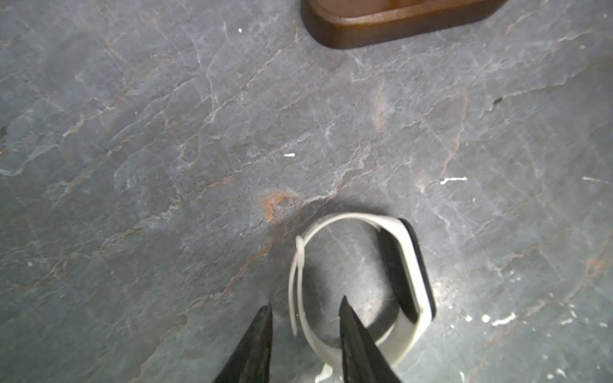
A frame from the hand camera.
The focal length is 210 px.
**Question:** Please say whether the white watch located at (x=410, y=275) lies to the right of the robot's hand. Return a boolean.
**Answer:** true

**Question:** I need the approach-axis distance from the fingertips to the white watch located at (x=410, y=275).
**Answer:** 0.7 cm ahead.

